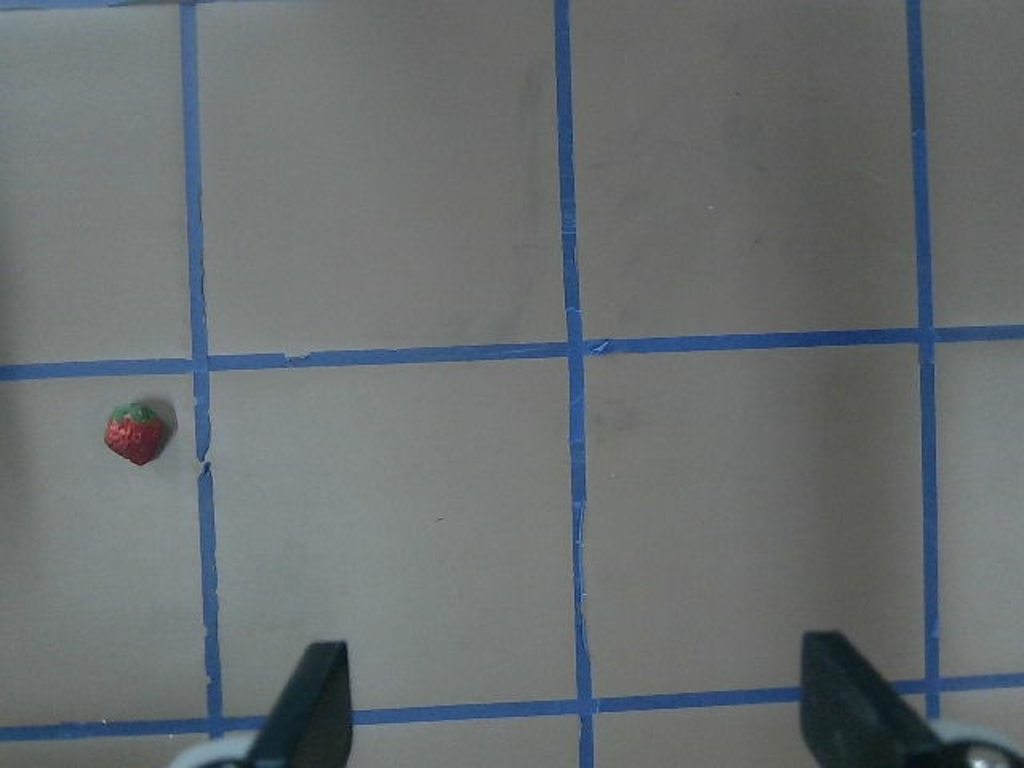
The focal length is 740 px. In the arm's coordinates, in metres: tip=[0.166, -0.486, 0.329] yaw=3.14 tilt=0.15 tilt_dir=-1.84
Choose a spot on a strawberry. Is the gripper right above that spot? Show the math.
Strawberry: at (133, 436)
Where the gripper would land: (519, 495)
Offset right in the picture ≈ -0.236 m
Offset up in the picture ≈ 0.044 m
Picture right, in the arm's axes = (cos(yaw), sin(yaw)) = (cos(3.14), sin(3.14)) = (-1.000, 0.002)
Picture up, in the arm's axes = (-sin(yaw), cos(yaw)) = (-0.002, -1.000)
Move = offset right · picture right + offset up · picture up = -0.236 · (-1.000, 0.002) + 0.044 · (-0.002, -1.000) = (0.236, -0.044) m
New position = tip + move = (0.166, -0.486) + (0.236, -0.044) = (0.402, -0.530) m
Distance to move = √(0.236² + (-0.044)²) = 0.240 m
Lined up (within 0.02 m)? 0.240 ≥ 0.02, so no
